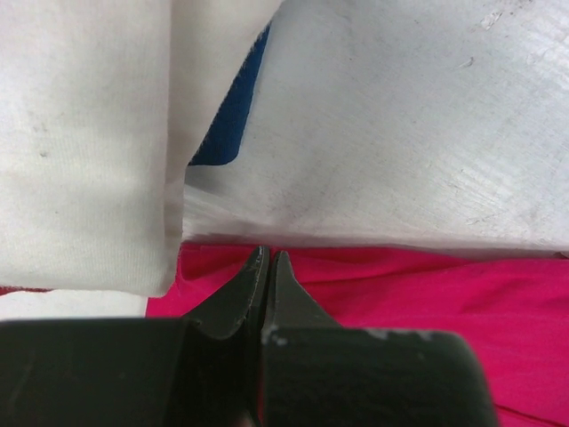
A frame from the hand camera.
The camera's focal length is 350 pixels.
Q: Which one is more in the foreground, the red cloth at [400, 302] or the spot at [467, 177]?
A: The spot at [467, 177]
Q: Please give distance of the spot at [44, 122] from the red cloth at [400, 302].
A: 185 mm
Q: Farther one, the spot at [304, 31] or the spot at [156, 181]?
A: The spot at [304, 31]
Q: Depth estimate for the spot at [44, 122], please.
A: 60 mm
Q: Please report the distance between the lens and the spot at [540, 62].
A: 112 mm
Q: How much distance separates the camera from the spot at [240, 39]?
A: 73 mm
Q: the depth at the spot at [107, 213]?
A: 77 mm
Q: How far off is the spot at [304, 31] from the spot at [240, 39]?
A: 46 mm
